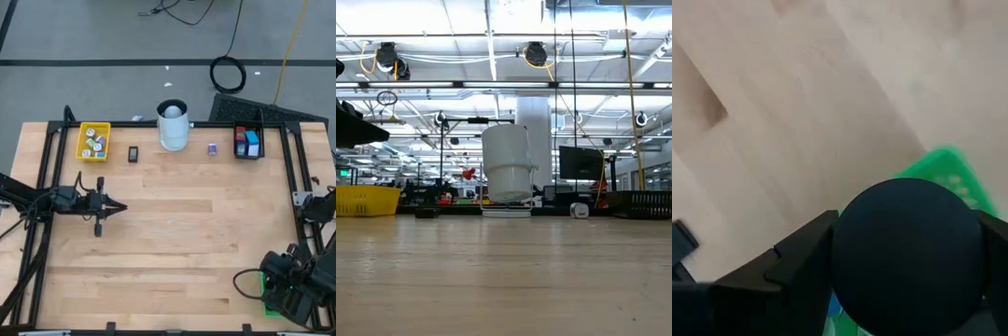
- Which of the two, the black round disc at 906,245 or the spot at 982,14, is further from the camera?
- The spot at 982,14
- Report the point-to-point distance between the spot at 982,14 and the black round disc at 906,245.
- About 19.6cm
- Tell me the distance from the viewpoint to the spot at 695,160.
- About 23.5cm
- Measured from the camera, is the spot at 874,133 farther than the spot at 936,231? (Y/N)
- Y
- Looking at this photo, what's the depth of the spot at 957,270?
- About 7.7cm
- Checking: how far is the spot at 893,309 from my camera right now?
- About 7.6cm
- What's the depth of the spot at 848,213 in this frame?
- About 8.8cm
